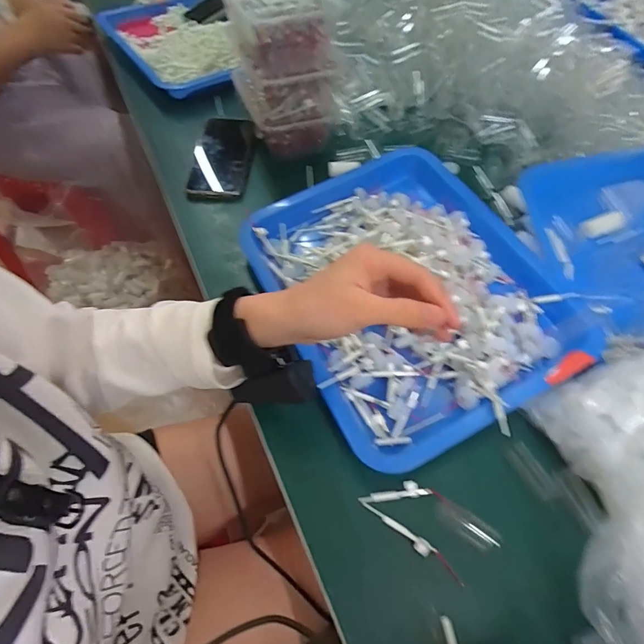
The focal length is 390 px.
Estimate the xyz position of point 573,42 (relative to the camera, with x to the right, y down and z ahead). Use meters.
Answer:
(0.392, -0.435, 0.600)

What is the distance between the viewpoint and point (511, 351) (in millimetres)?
373

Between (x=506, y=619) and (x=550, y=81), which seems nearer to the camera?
(x=506, y=619)

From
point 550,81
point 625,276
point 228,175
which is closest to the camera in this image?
point 625,276

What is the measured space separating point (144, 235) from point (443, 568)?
1.13 m

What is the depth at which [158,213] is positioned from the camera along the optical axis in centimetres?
106.5

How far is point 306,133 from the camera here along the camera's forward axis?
1.909 feet

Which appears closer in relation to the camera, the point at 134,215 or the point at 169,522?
the point at 169,522

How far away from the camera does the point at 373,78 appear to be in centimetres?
66.6

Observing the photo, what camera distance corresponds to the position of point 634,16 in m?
0.77

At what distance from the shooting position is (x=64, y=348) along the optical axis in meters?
0.29

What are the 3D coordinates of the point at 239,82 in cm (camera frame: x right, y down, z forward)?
(-13.2, -38.6, 63.7)

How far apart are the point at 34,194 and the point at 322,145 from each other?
0.73 meters

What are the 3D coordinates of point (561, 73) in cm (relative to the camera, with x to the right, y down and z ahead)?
(36.4, -37.8, 58.6)

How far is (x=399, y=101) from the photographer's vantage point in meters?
0.64

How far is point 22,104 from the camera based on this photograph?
0.79 m

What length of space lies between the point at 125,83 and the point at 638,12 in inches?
39.08

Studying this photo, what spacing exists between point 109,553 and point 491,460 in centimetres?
32.4

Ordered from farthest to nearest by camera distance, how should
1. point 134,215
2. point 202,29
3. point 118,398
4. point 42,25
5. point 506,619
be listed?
point 134,215
point 42,25
point 202,29
point 118,398
point 506,619

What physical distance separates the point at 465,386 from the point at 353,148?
389 mm

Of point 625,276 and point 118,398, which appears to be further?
point 625,276

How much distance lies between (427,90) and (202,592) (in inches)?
29.95

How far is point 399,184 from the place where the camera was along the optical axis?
50.7cm
